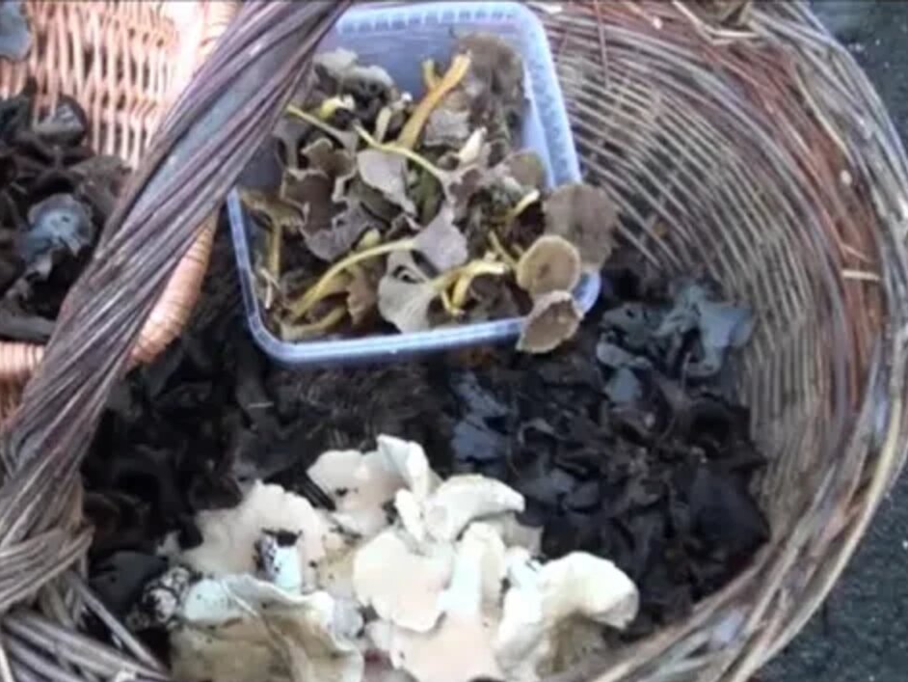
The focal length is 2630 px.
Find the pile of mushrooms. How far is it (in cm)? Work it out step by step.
Position in the image: (378, 585)
Endpoints: (145, 592), (633, 585)
Size in pixels = sqrt((633 - 145)^2 + (592 - 585)^2) = 488 px
Actual size: about 21.5 cm
Distance = focal length * actual size / size in pixels = 2630 * 21.5 / 488 = 115.9 cm
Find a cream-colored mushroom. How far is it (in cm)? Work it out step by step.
Position in the image: (251, 527)
Endpoints: (180, 555), (336, 528)
Size in pixels = sqrt((336 - 180)^2 + (555 - 528)^2) = 158 px
Actual size: about 7.2 cm
Distance = focal length * actual size / size in pixels = 2630 * 7.2 / 158 = 119.8 cm
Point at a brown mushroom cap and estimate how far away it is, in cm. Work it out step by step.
Position in the image: (582, 221)
Endpoints: (560, 187), (607, 259)
Size in pixels = sqrt((607 - 560)^2 + (259 - 187)^2) = 86 px
Actual size: about 4.1 cm
Distance = focal length * actual size / size in pixels = 2630 * 4.1 / 86 = 125.4 cm
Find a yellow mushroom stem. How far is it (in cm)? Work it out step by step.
Position in the image: (339, 269)
Endpoints: (287, 309), (414, 238)
Size in pixels = sqrt((414 - 287)^2 + (309 - 238)^2) = 145 px
Actual size: about 6.9 cm
Distance = focal length * actual size / size in pixels = 2630 * 6.9 / 145 = 125.2 cm
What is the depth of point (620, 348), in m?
1.275
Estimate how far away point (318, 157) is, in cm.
125.5
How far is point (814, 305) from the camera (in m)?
1.227
